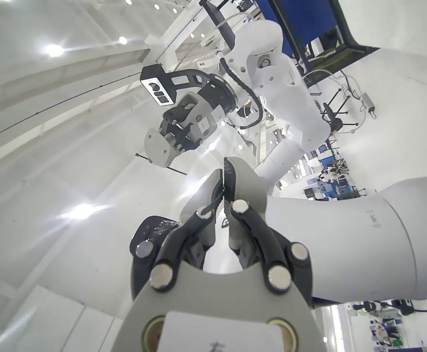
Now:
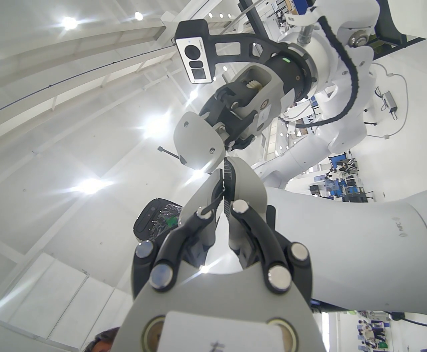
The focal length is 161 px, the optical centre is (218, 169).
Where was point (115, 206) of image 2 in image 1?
[110, 230]
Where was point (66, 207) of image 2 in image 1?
[58, 235]
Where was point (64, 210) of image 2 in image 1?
[56, 238]
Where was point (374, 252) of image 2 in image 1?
[356, 245]
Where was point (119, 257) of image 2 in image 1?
[117, 283]
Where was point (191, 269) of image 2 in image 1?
on the gripper
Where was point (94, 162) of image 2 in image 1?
[85, 186]
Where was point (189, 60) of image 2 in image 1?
moved
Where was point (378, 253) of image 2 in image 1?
[359, 246]
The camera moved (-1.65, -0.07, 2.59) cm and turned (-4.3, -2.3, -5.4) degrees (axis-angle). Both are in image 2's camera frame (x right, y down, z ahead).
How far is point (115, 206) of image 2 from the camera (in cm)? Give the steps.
Match in image 1: (110, 230)
Lens distortion: too large to triangulate
Depth ≈ 394.3 cm
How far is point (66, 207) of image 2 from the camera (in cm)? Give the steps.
Match in image 1: (58, 235)
Lens distortion: too large to triangulate
Depth ≈ 337.7 cm
